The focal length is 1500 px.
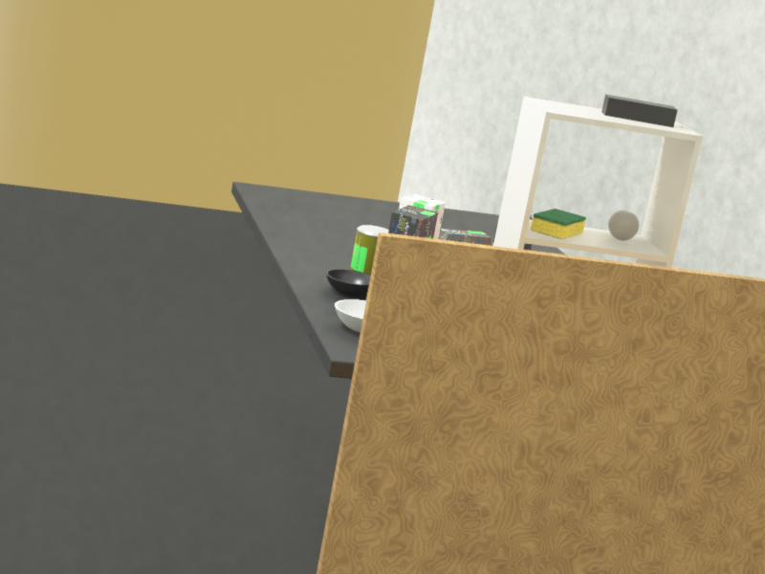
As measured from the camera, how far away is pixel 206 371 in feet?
16.752

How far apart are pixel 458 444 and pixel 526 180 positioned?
0.519m

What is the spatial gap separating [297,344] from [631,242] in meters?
2.913

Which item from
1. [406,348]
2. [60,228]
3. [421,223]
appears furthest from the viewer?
[60,228]

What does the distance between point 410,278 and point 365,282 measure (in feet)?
2.295

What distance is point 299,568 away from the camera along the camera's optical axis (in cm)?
381.1

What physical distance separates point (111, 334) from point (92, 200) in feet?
6.435

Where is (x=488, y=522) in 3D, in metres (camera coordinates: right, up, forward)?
(0.174, -0.389, 2.476)

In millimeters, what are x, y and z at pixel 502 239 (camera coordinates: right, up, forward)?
(221, 87, 2759)

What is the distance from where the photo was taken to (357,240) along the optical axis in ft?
10.018

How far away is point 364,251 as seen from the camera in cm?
304.1

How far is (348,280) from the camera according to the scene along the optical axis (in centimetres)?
302.0

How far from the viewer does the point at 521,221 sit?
2655 mm

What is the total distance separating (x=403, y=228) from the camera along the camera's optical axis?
2.961 meters

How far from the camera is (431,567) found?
247.7 centimetres

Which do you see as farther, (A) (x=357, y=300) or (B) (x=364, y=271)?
(B) (x=364, y=271)

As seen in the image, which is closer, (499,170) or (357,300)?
(357,300)
